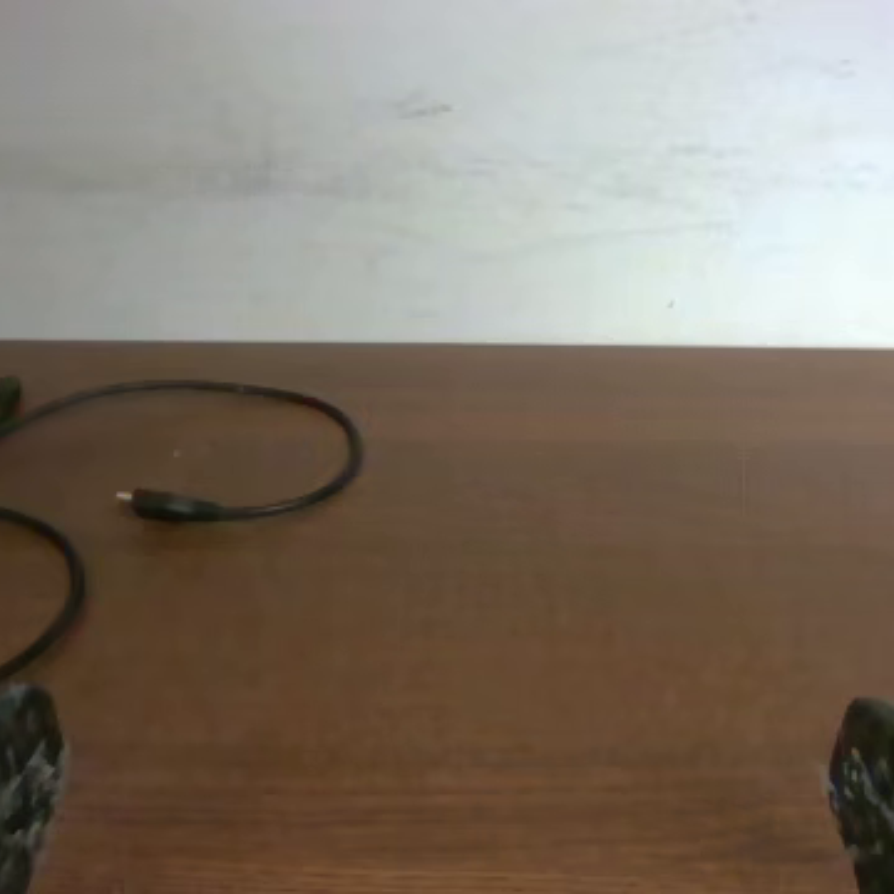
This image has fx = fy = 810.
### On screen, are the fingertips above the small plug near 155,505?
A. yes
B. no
B

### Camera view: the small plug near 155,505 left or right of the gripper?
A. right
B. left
B

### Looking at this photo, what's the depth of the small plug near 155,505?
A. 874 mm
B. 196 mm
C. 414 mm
C

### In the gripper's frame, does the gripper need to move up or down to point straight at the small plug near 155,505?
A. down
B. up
A

